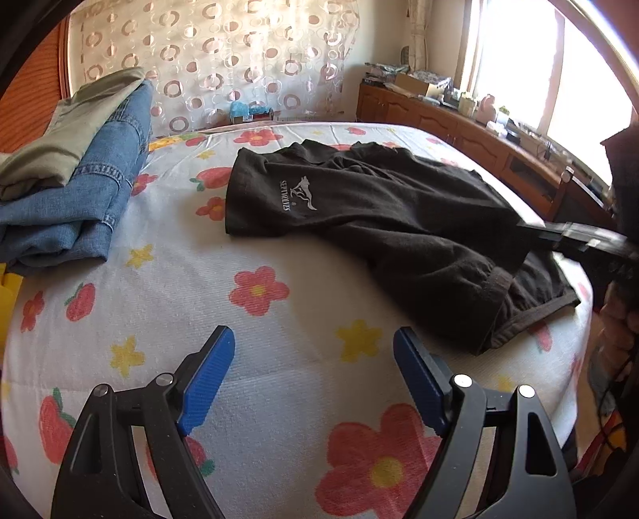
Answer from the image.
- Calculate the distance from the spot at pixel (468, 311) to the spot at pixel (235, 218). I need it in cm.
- ~16.3 cm
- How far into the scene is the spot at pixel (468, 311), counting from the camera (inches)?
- ~4.5 in
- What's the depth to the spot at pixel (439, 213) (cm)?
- ~18.2 cm
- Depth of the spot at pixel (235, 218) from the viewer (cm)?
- ~17.1 cm
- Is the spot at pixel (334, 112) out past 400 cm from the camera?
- no
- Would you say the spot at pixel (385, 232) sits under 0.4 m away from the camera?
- yes
